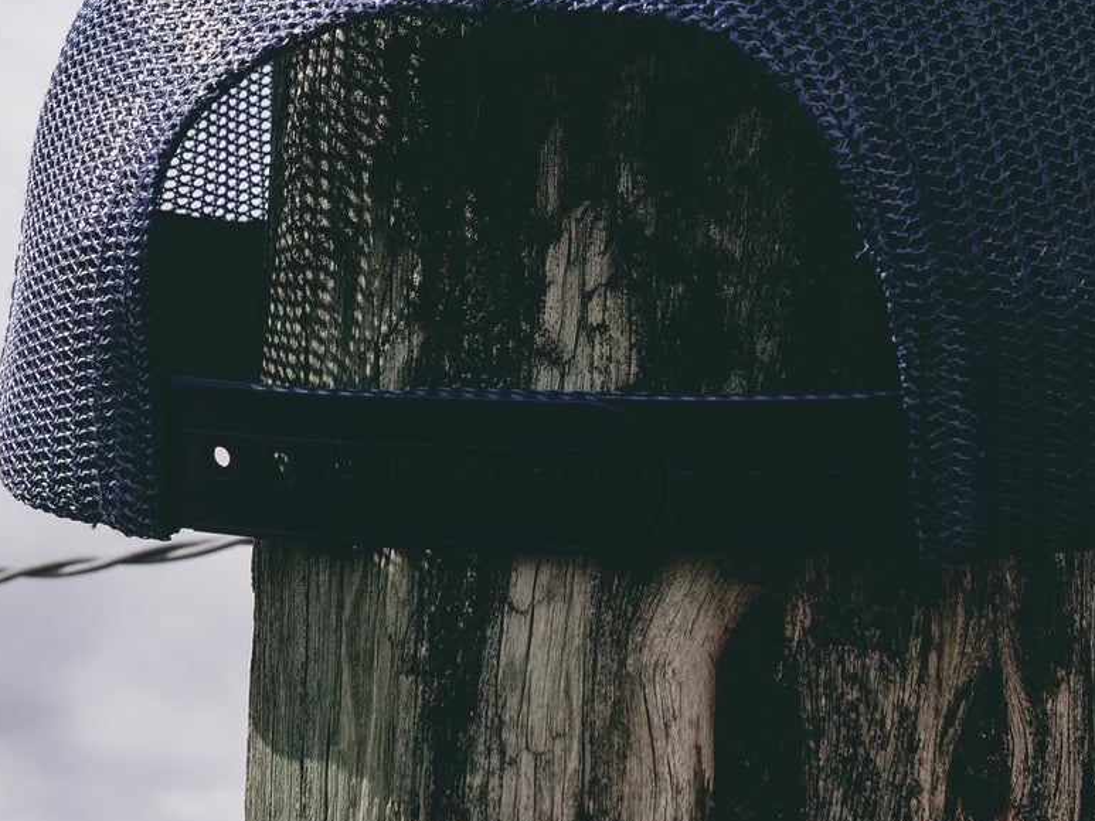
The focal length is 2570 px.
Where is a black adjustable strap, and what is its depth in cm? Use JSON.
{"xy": [540, 469], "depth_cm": 32.6}
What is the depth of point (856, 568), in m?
0.333
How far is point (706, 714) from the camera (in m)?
0.329
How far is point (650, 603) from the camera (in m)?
0.329
